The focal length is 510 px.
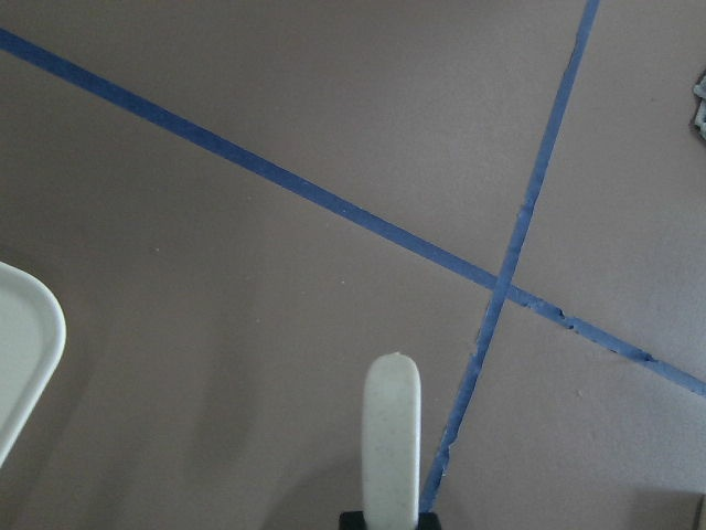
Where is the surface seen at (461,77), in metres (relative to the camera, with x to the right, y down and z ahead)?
(0.071, -0.124, 0.335)

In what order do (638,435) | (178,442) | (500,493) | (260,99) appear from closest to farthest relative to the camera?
(178,442) < (260,99) < (500,493) < (638,435)

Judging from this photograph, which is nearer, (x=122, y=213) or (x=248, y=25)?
(x=122, y=213)

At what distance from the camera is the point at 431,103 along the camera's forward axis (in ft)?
1.07

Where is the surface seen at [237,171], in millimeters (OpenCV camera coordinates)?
(-64, -53, 285)

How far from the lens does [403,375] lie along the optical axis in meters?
0.15

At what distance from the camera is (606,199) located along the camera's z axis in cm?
36.3

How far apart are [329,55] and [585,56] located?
0.19 m

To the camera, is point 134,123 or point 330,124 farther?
point 330,124

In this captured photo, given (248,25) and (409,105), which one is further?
(409,105)

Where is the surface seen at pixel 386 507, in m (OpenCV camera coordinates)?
(0.010, 0.072, 0.154)

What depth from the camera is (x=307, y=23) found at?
306 mm

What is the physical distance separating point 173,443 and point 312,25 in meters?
0.25

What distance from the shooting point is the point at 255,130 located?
0.951 feet

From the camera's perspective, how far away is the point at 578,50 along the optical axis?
36.7cm

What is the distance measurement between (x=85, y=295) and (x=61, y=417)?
0.196 ft

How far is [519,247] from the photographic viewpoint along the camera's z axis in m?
0.34

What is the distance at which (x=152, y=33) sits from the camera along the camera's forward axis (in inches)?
10.92

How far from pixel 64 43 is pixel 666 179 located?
0.41 meters

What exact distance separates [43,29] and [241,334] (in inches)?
7.33

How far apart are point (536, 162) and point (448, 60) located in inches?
3.55

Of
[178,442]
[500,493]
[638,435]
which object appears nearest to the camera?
[178,442]

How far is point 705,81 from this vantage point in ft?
1.31
